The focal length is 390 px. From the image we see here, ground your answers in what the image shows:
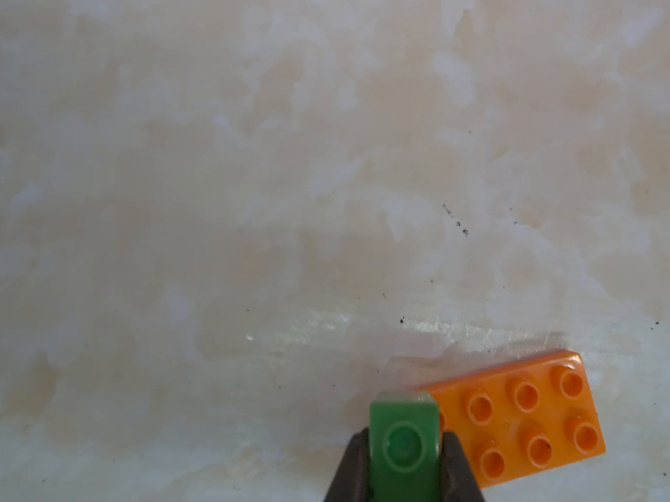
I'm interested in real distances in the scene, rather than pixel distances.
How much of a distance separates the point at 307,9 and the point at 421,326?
132 millimetres

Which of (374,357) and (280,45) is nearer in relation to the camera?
(374,357)

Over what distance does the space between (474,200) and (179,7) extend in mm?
143

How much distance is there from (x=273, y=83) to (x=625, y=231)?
0.501 ft

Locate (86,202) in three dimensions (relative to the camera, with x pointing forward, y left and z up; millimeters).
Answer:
(165, 91, 18)

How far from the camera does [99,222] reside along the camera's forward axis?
163mm

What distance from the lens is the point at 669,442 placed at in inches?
4.97

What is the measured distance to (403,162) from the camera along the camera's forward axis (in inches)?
5.98

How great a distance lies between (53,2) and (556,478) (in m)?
0.26

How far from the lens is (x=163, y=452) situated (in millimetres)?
150

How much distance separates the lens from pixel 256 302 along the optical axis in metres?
0.15

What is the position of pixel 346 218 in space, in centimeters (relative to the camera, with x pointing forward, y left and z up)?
(15.2, -0.5, 1.2)

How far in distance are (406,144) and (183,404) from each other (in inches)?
4.74

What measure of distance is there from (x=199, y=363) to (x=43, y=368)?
5.3 centimetres

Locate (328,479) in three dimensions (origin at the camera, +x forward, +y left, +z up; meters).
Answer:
(0.141, 0.001, -0.073)

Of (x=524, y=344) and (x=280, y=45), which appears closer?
(x=524, y=344)

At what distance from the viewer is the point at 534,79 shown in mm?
149

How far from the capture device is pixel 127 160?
16.5 centimetres

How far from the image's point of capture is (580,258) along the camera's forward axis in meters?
0.14

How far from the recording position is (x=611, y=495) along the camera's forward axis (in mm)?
127
